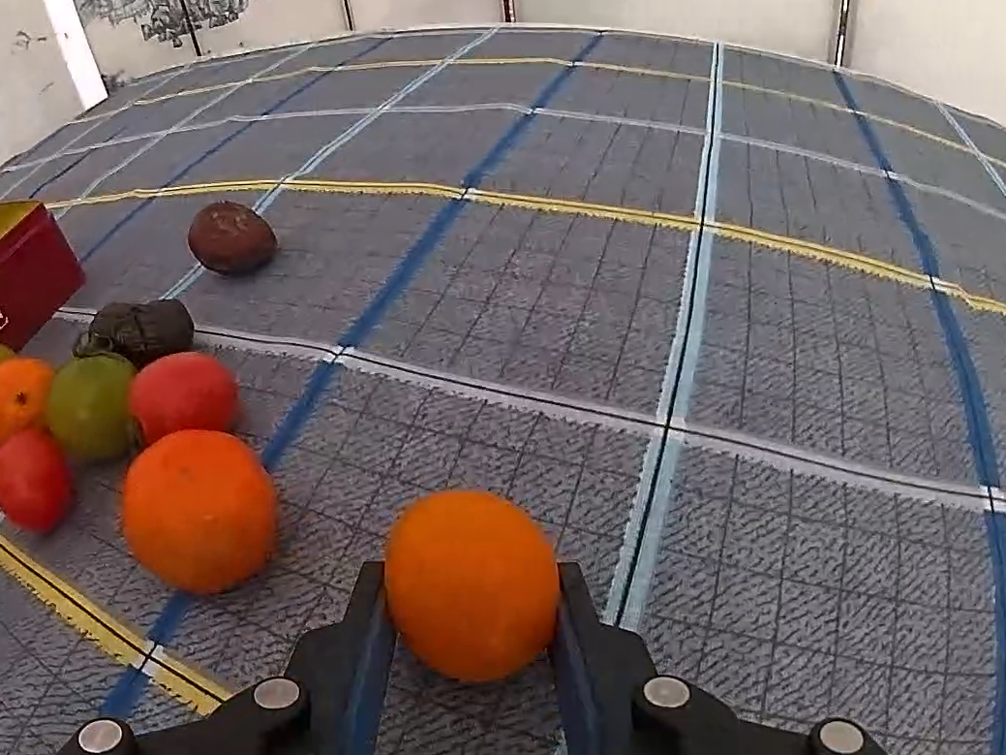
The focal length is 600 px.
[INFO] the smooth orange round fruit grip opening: 1.2 inches
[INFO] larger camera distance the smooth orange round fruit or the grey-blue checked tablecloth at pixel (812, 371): The grey-blue checked tablecloth
